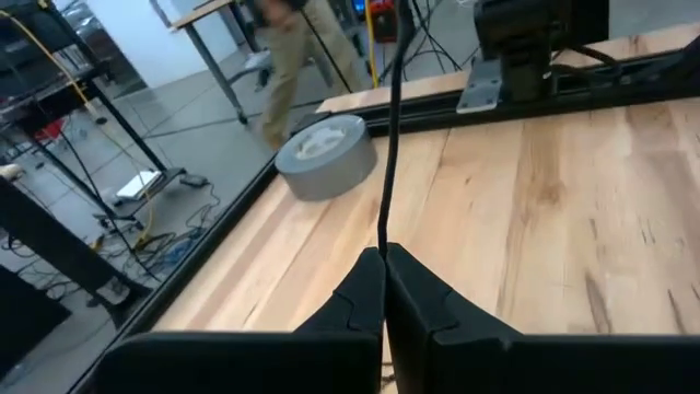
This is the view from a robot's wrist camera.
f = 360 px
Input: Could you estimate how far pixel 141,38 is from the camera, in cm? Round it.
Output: around 499 cm
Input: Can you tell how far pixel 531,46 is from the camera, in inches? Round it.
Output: around 15 in
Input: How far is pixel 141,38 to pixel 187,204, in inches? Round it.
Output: around 156 in
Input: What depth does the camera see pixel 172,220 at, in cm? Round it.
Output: around 229 cm
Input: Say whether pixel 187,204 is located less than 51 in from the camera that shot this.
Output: no
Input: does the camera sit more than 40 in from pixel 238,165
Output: yes
